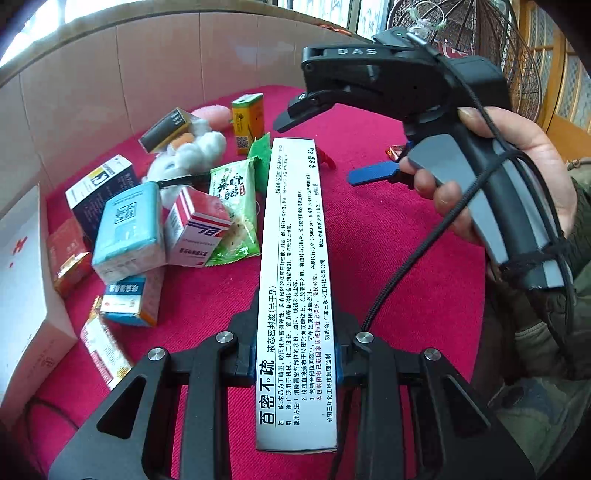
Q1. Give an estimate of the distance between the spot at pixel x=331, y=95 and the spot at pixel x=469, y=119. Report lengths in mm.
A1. 88 mm

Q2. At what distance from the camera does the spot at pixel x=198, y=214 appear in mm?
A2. 144 mm

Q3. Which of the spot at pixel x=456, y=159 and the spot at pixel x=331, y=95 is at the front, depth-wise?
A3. The spot at pixel x=456, y=159

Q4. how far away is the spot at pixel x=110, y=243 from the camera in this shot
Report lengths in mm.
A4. 116 mm

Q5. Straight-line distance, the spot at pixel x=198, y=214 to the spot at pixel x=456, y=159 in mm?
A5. 169 mm

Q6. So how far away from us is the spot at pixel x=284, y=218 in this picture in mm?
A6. 105 mm

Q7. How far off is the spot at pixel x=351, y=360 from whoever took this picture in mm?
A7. 71 mm

